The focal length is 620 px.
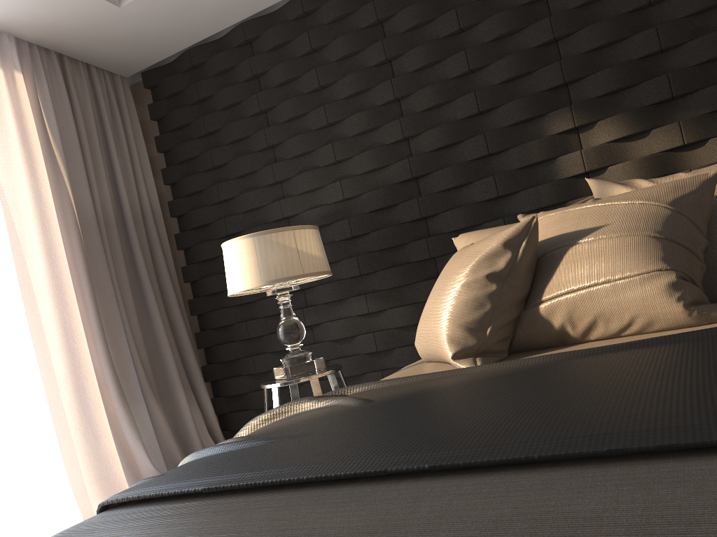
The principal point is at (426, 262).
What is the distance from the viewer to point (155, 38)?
11.0 ft

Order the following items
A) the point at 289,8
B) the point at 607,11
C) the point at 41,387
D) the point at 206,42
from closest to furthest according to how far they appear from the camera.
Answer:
the point at 607,11
the point at 41,387
the point at 289,8
the point at 206,42

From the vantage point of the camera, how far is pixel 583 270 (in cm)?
165

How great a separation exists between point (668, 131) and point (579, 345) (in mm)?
1266

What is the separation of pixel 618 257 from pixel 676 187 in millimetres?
314

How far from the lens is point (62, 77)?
3.23m

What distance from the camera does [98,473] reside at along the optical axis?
9.50 feet

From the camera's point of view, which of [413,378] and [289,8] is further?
[289,8]

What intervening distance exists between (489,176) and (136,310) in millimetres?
2083

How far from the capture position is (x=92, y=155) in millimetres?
3360

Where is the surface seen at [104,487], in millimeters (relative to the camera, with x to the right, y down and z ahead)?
(-1517, 1060, 2903)

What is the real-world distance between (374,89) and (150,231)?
1602 mm

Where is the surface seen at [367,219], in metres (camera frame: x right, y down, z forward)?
(-0.30, -0.22, 3.12)

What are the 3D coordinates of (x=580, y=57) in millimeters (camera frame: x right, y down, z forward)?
(659, -876, 2633)

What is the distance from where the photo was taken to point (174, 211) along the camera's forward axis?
12.0 feet

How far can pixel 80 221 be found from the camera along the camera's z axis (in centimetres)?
315

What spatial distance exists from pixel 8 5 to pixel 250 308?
182cm

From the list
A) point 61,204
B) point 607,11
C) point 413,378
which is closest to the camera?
point 413,378

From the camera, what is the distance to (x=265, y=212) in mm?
3390

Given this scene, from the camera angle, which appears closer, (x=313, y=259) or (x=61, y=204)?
(x=313, y=259)

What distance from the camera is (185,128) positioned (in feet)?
11.9

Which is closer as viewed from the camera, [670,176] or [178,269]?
[670,176]

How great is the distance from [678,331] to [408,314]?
5.49 ft
